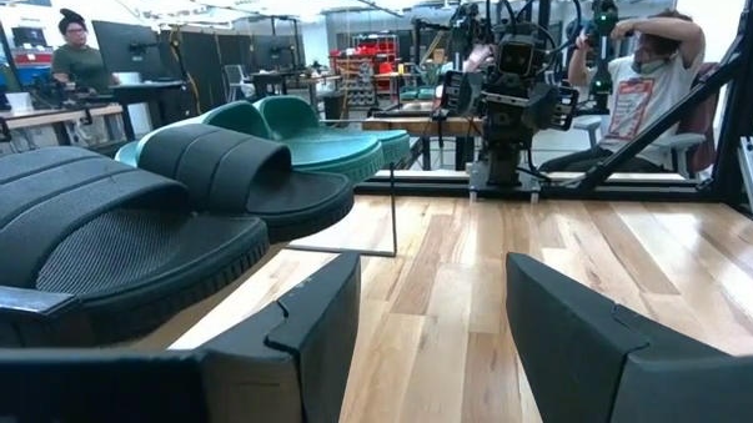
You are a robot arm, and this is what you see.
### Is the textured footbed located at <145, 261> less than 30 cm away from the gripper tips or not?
Yes

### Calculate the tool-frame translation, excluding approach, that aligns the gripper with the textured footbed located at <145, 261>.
Left: 12.7 cm, down: 3.2 cm

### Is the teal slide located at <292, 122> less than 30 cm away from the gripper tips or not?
No

